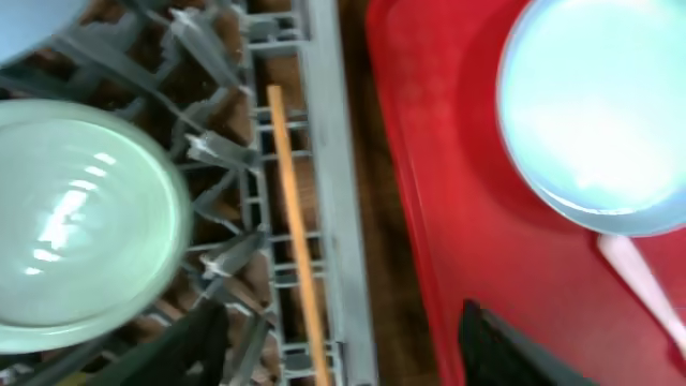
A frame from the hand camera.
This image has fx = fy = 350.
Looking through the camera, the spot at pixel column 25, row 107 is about 13.0cm away.
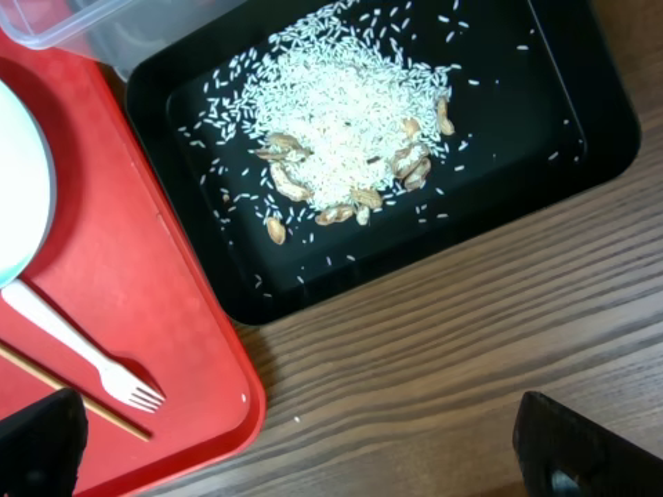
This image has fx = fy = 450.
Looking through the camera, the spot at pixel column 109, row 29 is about 22.8cm away.
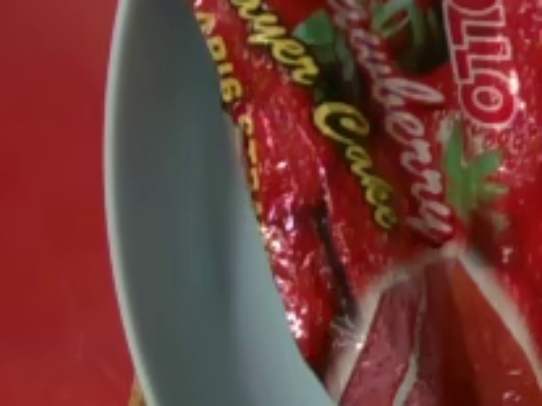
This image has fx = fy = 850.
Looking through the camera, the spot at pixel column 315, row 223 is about 10.8cm away.
